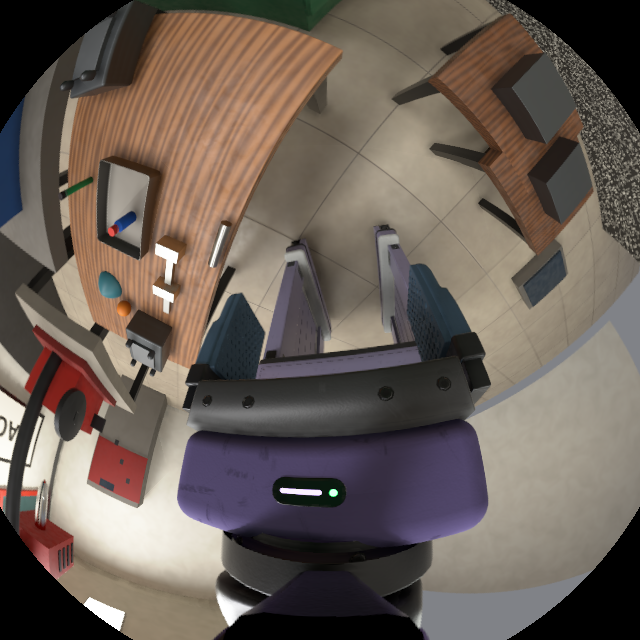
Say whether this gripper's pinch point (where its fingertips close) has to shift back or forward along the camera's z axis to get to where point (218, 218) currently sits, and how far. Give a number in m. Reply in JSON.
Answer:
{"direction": "forward", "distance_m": 0.288}

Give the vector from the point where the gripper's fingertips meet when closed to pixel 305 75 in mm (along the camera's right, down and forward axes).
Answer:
(-29, -401, 81)

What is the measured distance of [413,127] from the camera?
2.335ft

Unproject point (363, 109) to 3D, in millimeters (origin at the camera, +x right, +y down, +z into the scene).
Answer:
(197, -953, 678)

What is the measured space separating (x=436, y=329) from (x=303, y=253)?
1.042 meters

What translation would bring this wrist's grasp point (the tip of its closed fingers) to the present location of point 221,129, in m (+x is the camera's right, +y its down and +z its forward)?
(-0.188, -0.343, 0.148)

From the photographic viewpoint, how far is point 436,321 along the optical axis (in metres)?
0.081

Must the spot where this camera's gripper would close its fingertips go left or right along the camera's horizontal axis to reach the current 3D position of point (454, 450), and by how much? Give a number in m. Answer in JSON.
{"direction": "right", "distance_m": 0.029}

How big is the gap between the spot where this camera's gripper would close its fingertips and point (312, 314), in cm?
121.6

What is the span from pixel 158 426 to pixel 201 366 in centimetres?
461.4

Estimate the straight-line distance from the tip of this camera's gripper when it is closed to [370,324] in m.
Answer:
1.624

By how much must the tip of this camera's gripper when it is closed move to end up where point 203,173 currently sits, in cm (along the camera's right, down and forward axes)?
(-24.1, -28.6, 21.0)

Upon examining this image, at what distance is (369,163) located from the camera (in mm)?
880

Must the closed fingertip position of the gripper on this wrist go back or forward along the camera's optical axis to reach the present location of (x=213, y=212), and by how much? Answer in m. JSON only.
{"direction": "forward", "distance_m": 0.277}

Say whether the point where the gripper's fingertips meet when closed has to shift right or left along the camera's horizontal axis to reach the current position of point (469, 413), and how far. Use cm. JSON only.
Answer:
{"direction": "right", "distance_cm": 3.7}

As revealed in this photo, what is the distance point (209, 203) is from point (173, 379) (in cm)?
317.5

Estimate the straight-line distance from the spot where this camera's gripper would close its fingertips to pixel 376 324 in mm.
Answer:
1635

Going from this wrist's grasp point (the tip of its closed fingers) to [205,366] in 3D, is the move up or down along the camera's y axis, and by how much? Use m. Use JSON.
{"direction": "down", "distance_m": 0.031}

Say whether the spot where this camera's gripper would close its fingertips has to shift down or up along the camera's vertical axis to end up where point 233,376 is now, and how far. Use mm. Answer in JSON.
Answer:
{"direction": "down", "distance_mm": 38}

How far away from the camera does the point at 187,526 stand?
234.6cm
